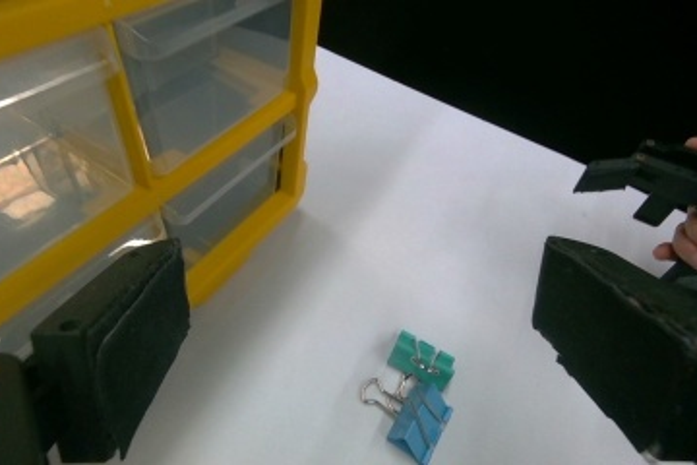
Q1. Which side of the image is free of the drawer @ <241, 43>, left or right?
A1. right

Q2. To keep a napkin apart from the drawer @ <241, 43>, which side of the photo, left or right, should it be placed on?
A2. right

